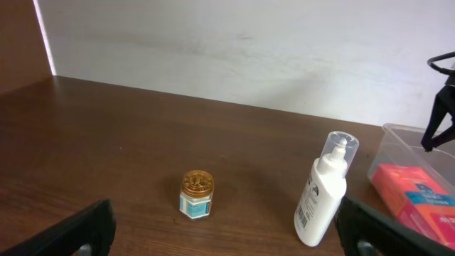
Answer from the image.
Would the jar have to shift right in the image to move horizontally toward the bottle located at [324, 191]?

Yes

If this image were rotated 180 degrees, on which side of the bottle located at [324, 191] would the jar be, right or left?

Right

